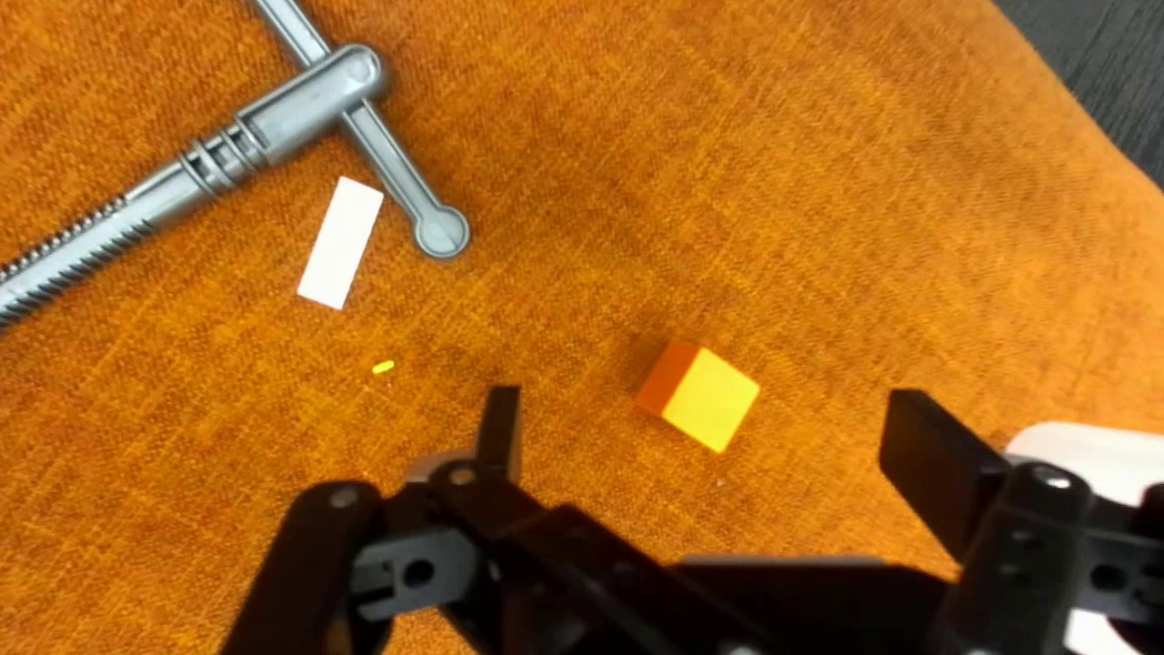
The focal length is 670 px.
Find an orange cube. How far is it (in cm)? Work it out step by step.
Location: (700, 397)
Opposite edges: (653, 366), (743, 419)
Size in pixels = √((743 - 653)² + (419 - 366)²) = 104 px
Physical size ≈ 3.4 cm
Distance = focal length · physical size / size in pixels = 670 · 3.4 / 104 = 21.9 cm
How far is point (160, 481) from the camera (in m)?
0.193
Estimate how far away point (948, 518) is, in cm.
13.3
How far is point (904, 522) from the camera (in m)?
0.259
